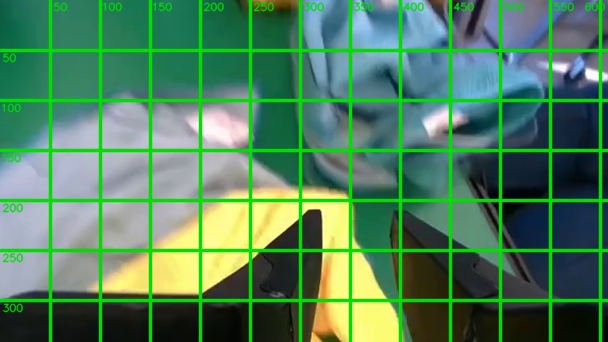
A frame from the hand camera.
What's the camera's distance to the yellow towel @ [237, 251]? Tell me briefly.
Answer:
The depth is 23 cm.
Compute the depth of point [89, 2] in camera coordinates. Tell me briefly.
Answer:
It's roughly 36 cm from the lens.
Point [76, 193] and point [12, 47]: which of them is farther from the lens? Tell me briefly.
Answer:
I think point [12, 47].
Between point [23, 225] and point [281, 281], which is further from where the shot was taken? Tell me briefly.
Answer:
Point [23, 225].
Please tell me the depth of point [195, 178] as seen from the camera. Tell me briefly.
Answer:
I'd estimate 25 cm.
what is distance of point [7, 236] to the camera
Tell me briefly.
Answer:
I'd estimate 21 cm.
